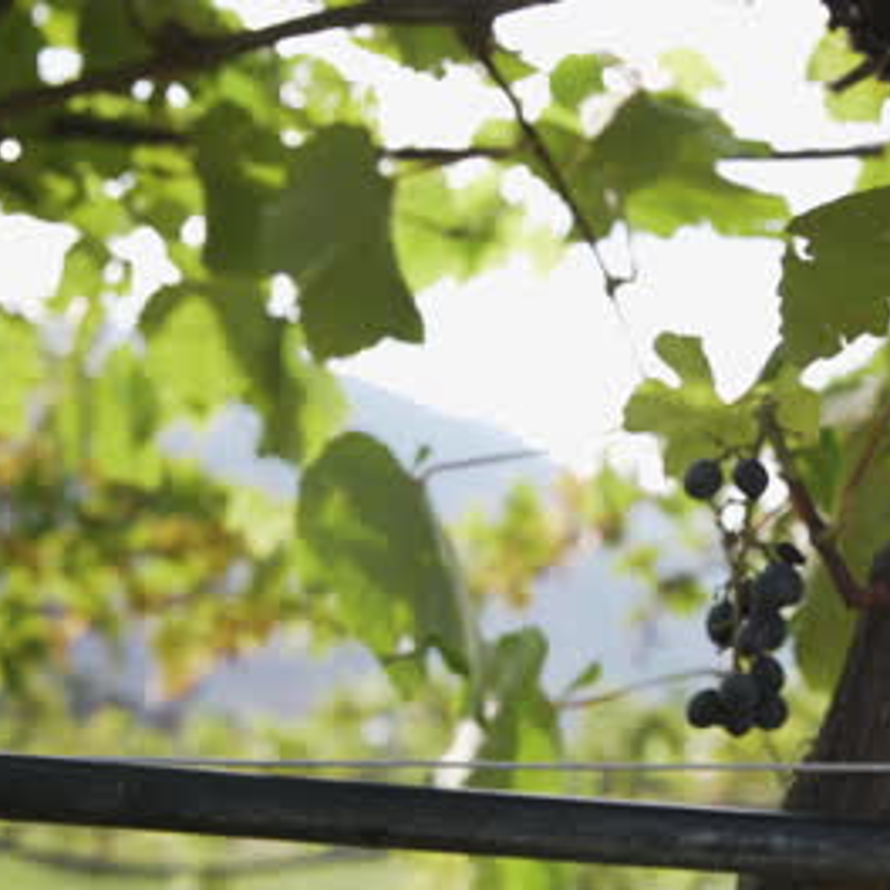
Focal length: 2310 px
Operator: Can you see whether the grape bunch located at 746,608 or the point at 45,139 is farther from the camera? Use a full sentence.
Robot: Out of the grape bunch located at 746,608 and the point at 45,139, the one further from the camera is the point at 45,139.
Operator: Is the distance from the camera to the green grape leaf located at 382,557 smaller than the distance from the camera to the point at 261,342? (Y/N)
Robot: Y
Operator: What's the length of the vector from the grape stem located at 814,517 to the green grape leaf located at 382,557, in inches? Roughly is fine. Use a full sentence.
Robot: The estimated distance from the green grape leaf located at 382,557 to the grape stem located at 814,517 is 11 inches.
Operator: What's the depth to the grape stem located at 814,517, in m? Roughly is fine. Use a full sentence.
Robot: Measured from the camera, the grape stem located at 814,517 is 0.99 meters away.
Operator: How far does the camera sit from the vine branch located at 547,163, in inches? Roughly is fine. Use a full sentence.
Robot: From the lens, the vine branch located at 547,163 is about 44 inches away.
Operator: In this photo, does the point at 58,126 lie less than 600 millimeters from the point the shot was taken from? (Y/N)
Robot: N
